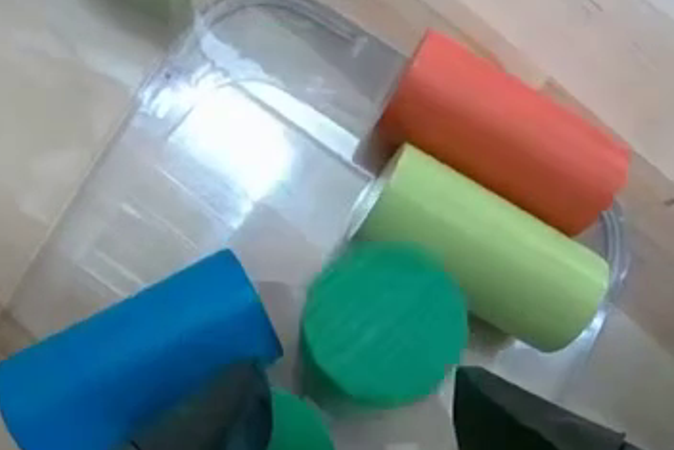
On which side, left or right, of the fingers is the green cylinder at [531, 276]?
right
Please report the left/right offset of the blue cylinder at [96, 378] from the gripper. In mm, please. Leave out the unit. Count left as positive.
53
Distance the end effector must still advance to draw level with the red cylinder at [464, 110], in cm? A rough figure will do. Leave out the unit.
6
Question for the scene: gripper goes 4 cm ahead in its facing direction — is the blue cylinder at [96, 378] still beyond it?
no
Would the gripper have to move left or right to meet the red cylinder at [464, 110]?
right
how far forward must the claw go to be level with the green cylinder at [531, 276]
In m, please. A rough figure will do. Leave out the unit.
0.04
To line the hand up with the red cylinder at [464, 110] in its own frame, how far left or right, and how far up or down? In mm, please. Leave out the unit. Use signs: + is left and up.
-28, 42
